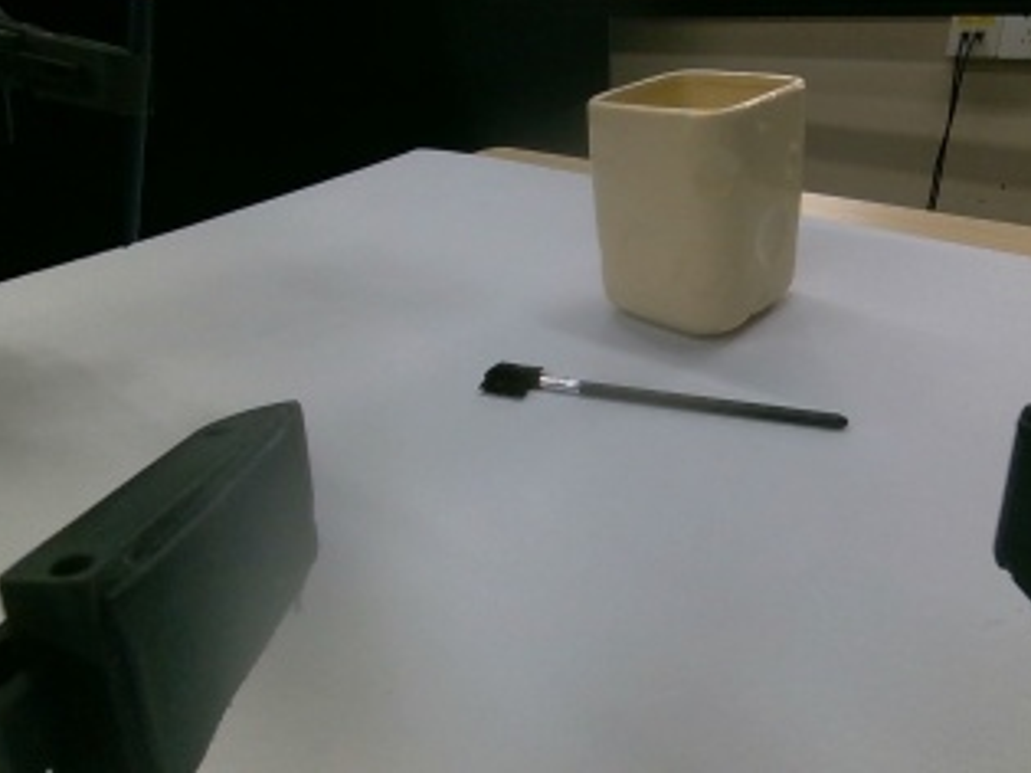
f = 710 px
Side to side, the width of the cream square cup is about 10 centimetres.
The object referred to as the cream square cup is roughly 14 centimetres long.
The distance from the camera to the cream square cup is 29 centimetres.
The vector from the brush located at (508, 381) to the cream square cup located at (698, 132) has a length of 14 centimetres.
